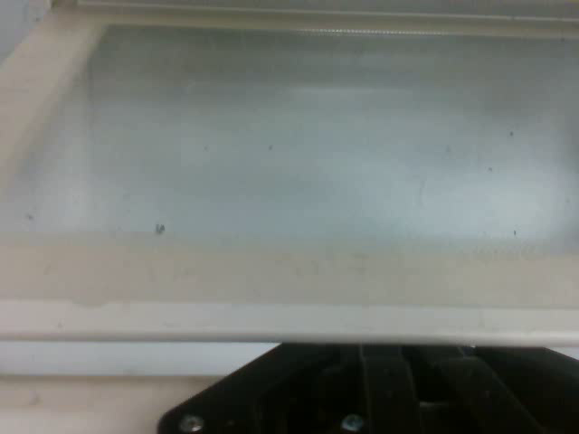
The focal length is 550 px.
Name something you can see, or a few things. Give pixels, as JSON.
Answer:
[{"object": "handle", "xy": [270, 322]}]

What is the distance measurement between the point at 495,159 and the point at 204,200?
0.185m

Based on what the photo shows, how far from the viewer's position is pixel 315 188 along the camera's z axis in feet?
1.109

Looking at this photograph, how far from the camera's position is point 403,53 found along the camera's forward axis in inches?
14.42

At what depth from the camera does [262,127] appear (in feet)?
1.144

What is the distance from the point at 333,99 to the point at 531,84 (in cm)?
13.2

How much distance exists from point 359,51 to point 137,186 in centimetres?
17.0

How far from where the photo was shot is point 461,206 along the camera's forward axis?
1.109 feet

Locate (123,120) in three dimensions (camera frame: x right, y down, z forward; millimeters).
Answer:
(-105, -60, 347)

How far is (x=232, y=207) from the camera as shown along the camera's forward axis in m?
0.333

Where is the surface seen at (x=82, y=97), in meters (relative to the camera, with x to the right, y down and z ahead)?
(-0.131, -0.076, 0.350)

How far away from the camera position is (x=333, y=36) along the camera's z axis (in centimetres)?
36.7

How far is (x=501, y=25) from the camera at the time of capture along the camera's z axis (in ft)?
1.155

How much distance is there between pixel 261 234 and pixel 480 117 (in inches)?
6.37

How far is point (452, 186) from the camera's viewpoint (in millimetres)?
342
